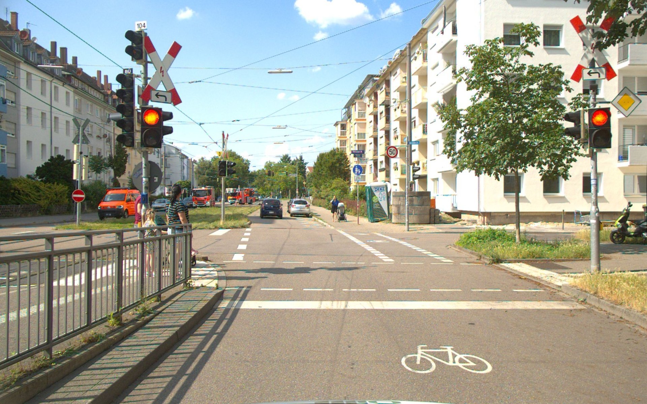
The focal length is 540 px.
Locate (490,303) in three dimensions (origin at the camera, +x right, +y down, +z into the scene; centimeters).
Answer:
(233, 143, 780)

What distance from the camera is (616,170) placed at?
32407 millimetres

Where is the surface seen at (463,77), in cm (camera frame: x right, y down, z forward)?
(422, -363, 1708)

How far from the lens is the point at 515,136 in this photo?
15.4 meters

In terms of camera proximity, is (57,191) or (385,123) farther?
(385,123)

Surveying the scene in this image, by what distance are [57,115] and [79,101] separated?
7981mm

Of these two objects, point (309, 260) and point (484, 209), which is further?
point (484, 209)

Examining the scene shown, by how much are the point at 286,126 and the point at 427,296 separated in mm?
47065

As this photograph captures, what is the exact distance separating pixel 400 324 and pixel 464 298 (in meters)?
2.03

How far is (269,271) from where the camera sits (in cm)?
1109

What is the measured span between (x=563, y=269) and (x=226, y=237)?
41.6 feet

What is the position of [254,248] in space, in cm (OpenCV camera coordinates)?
(-221, 142, 1627)

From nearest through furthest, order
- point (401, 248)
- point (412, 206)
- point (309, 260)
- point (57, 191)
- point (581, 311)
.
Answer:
point (581, 311) → point (309, 260) → point (401, 248) → point (412, 206) → point (57, 191)

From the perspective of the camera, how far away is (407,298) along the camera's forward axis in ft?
26.5

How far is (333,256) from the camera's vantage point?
1423cm

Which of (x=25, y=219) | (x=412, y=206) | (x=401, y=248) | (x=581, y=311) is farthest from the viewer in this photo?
(x=25, y=219)

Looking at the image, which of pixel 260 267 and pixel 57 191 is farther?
pixel 57 191

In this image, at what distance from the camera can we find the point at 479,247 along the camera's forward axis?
14897mm

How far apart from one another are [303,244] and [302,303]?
10.2 meters

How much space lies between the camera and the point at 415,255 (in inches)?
576

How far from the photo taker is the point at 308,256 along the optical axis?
14111 mm

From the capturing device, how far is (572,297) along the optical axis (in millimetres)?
8265

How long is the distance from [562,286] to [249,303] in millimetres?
5195
